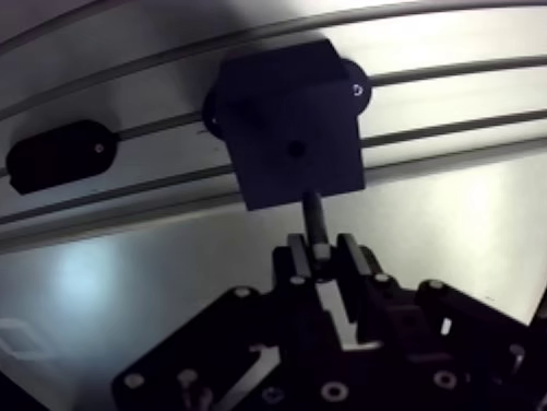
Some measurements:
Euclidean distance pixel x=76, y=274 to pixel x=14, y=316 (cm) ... 14.5
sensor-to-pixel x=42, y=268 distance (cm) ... 37.5
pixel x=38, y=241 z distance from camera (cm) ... 35.7
